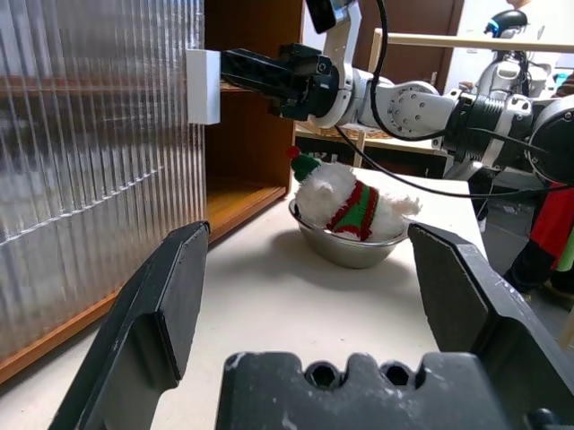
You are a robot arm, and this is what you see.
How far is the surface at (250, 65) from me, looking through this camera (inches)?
approximately 12.9 inches
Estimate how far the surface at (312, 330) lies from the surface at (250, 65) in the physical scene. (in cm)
approximately 24.3 centimetres
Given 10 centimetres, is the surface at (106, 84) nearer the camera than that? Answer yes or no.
no
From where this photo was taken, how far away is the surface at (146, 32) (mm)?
approximately 255 millimetres
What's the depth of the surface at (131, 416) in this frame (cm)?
approximately 6.6 centimetres
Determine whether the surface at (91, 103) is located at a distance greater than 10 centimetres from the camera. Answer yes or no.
yes
